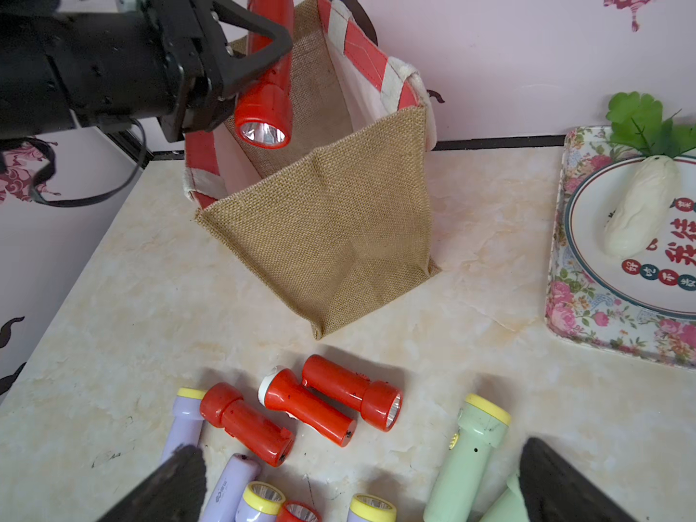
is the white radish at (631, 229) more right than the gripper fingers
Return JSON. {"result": true}
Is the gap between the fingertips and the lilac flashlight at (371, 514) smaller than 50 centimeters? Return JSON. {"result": true}
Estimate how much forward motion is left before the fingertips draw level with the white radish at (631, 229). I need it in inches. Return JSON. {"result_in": 10.7}
